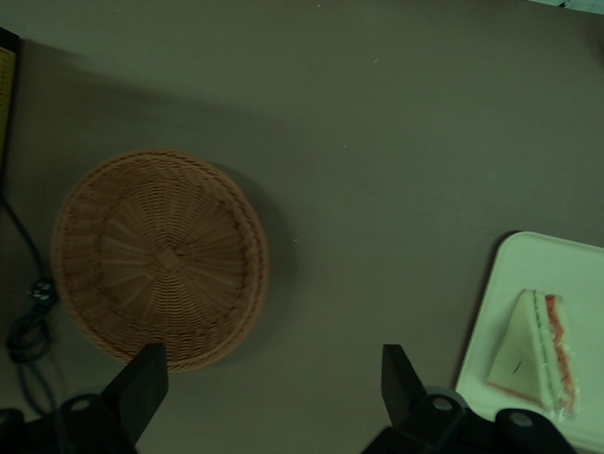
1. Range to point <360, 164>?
Around 48.6 centimetres
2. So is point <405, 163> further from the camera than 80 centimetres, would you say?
No
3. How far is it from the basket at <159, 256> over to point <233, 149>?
Around 18.1 centimetres
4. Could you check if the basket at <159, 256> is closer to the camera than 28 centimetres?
No
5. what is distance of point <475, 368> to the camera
Around 50.2 centimetres
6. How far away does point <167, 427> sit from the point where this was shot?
Around 55.9 centimetres
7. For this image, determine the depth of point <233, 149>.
Around 49.9 centimetres
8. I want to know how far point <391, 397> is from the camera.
Around 13.1 centimetres
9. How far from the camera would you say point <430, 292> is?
Around 49.8 centimetres
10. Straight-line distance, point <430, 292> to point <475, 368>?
Around 12.4 centimetres
